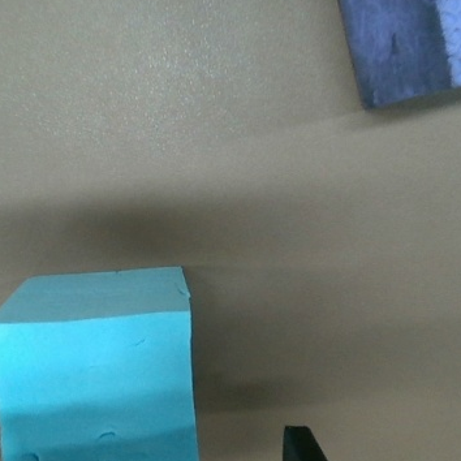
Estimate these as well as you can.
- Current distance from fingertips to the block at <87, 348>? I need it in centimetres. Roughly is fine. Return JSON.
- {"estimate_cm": 4}
